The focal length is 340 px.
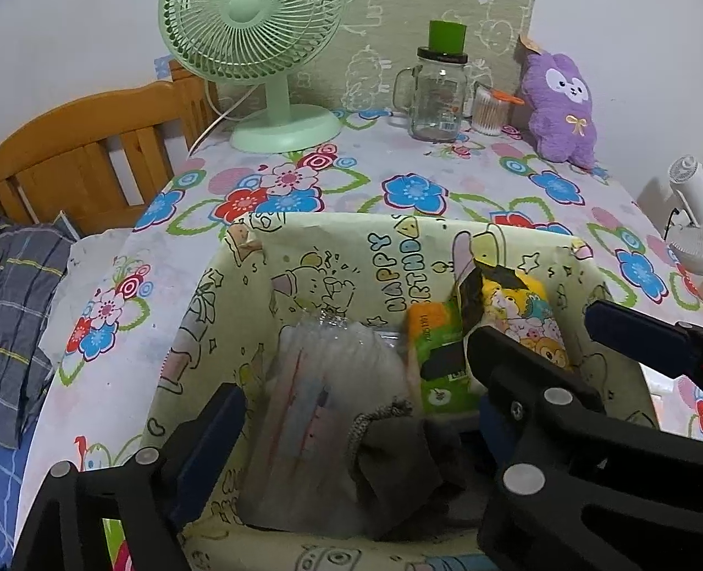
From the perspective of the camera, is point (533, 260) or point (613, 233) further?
point (613, 233)

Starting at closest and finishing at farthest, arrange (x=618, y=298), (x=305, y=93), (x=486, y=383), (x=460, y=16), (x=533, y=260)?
(x=486, y=383), (x=533, y=260), (x=618, y=298), (x=460, y=16), (x=305, y=93)

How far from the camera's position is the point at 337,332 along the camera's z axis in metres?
0.20

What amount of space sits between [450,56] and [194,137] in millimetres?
465

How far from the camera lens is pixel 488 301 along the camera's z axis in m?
0.15

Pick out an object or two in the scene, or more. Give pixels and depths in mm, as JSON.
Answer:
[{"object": "plastic bag", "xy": [324, 352], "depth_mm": 181}]

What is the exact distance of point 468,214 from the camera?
1.091 feet

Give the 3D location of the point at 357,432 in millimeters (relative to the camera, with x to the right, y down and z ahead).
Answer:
(2, 66, 142)

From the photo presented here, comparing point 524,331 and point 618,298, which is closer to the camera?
point 524,331

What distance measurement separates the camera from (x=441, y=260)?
0.17 m

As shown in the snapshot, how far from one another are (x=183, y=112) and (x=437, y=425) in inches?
25.32

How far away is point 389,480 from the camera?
0.11 metres

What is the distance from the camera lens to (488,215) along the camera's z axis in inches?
13.25

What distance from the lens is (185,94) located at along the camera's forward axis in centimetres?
48.1

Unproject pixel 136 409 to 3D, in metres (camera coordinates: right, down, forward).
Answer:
(-0.152, 0.085, 0.191)

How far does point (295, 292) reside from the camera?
19.9 centimetres

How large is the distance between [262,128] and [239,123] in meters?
0.06

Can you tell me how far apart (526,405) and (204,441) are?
3.15 inches
